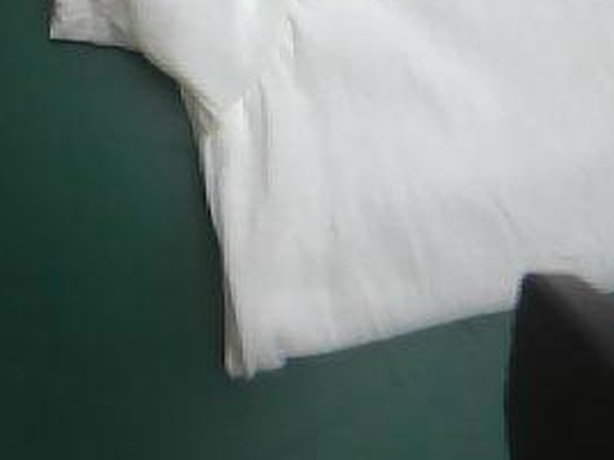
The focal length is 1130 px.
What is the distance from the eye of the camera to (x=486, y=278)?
33.4cm

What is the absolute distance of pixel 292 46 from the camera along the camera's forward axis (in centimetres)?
32.6

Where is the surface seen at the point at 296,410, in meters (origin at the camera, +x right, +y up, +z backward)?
(-0.003, -0.050, -0.328)

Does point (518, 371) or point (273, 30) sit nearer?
point (518, 371)

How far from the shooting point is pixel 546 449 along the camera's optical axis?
4.58 inches

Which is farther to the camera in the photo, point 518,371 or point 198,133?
point 198,133

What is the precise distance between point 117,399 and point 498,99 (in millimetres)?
138

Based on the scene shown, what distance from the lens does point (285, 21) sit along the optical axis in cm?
32.6

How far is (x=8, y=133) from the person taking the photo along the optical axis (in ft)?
1.042

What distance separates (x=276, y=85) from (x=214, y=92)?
18 millimetres

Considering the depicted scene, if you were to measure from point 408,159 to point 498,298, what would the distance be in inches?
1.81

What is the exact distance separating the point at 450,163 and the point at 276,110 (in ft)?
0.171

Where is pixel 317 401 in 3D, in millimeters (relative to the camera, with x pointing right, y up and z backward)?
(2, -47, -329)

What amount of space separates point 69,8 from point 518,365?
227mm

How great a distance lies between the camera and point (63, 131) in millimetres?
319

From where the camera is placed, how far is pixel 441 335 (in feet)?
1.093

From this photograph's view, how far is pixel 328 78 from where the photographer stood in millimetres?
328

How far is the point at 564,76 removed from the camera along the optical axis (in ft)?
1.103

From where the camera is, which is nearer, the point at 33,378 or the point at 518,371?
the point at 518,371

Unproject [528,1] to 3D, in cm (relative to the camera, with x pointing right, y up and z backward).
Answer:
(6.5, 6.7, -33.5)
